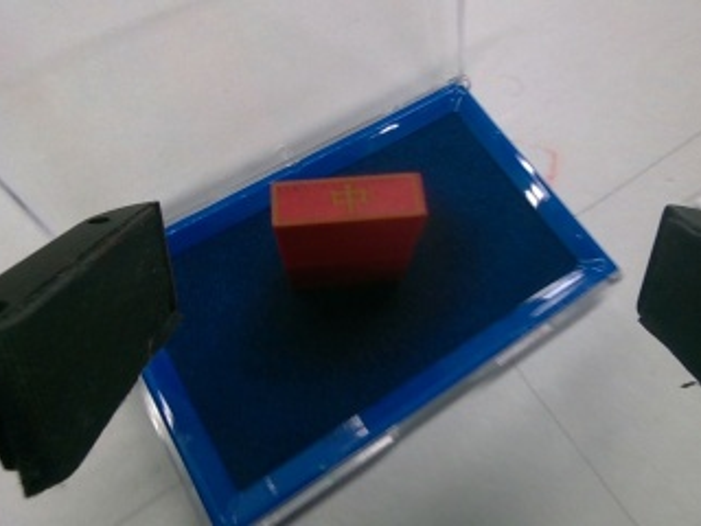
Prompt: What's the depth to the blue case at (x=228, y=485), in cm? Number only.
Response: 11.9

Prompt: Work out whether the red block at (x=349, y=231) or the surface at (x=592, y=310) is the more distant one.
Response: surface at (x=592, y=310)

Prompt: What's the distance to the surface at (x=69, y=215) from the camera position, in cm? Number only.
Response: 16.1

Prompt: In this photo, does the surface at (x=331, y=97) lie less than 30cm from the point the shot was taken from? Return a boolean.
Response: True

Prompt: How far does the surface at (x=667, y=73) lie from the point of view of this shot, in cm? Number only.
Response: 18.8

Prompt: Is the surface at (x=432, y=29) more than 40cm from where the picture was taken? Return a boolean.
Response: False

